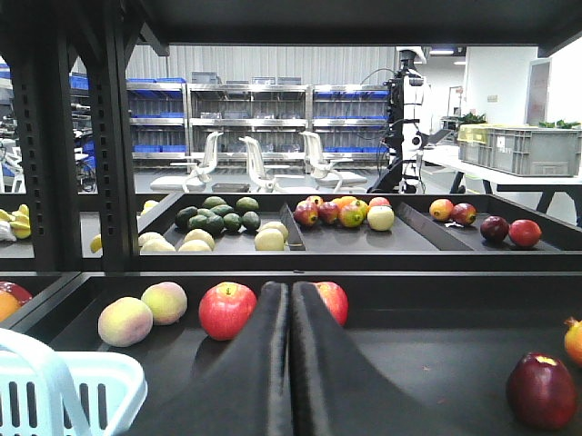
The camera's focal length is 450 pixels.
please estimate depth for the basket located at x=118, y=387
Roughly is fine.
0.41 m
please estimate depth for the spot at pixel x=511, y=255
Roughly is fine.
0.96 m
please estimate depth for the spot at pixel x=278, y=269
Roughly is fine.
0.96 m
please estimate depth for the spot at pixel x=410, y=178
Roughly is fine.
2.31 m
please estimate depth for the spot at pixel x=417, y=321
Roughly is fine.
0.82 m
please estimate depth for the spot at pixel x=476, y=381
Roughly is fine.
0.63 m
